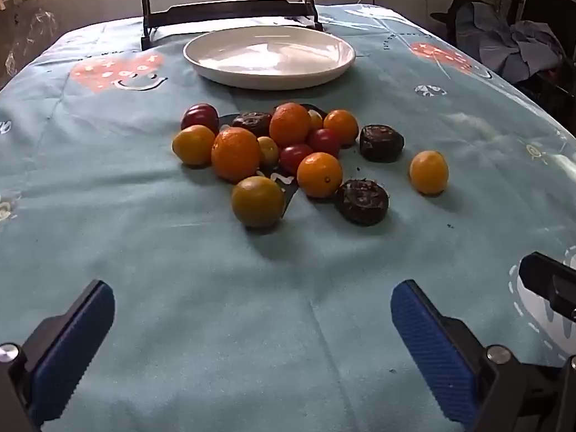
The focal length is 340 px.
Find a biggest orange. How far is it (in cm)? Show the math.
Position in the image: (237, 149)
Endpoints: (231, 182), (240, 128)
Size in the image = √((240 - 231)² + (182 - 128)²) = 55 px
Physical size ≈ 4.6 cm
Depth = focal length · physical size / size in the image = 340 · 4.6 / 55 = 28.4 cm
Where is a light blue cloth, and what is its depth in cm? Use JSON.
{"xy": [252, 405], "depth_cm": 15.0}
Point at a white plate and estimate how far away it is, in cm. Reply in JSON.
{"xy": [264, 56], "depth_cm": 52.2}
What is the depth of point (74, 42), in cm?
64.7
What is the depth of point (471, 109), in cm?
39.0
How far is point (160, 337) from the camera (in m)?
0.187
